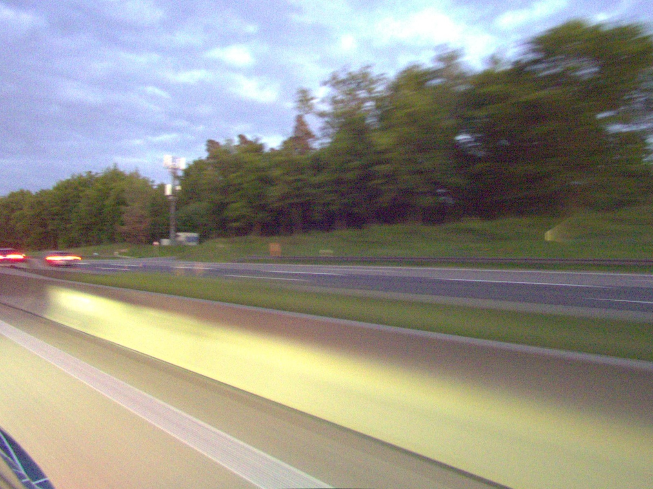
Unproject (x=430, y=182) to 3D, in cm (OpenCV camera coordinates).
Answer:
(1065, -614, 4147)

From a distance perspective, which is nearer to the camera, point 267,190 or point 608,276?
point 608,276

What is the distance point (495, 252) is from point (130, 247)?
68.5 meters

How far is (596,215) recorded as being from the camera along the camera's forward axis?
30.3m

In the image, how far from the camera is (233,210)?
5029 cm

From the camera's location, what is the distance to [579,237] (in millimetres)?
27543

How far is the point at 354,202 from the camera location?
47246mm

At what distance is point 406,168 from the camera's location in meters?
35.5

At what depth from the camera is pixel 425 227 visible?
4452cm

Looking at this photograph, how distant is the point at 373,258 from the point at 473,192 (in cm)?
1355

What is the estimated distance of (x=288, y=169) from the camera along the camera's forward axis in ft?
155

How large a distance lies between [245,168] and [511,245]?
35.7 m

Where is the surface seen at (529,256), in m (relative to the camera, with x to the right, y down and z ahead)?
(13.24, 0.73, 26.50)

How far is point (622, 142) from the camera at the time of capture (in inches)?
1097

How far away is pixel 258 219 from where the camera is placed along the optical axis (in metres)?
50.6

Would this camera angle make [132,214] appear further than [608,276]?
Yes

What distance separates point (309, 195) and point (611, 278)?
3205cm

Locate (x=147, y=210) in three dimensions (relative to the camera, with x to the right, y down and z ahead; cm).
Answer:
(-3428, -647, 7847)

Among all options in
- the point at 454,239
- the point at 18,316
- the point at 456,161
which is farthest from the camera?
the point at 456,161

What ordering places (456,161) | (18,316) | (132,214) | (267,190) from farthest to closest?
(132,214)
(267,190)
(456,161)
(18,316)

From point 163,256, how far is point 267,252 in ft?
115

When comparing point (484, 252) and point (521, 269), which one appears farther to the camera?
point (484, 252)

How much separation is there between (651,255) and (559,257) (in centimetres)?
445
